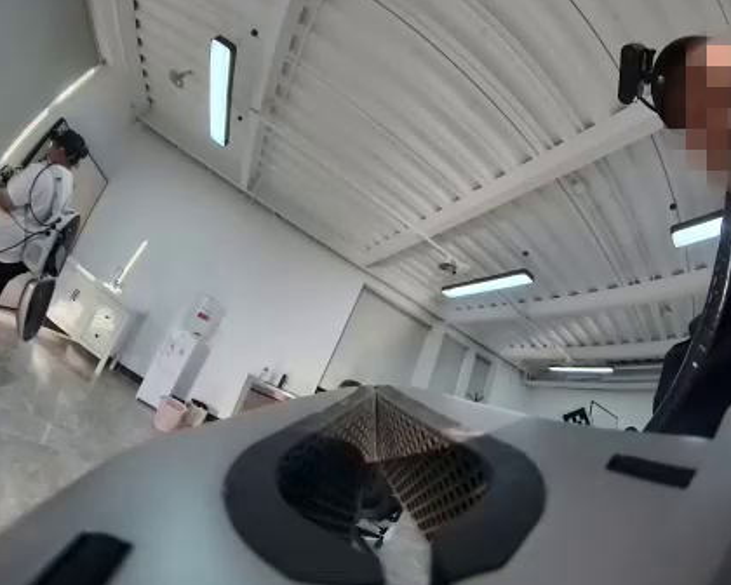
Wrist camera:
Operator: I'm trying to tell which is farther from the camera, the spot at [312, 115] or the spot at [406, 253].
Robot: the spot at [406, 253]
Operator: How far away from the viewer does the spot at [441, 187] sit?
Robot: about 227cm
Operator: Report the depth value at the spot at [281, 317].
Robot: about 352cm
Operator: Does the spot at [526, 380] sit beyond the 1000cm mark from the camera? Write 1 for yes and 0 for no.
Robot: 0
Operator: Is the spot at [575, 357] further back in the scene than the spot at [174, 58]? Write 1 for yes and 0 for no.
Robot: 1
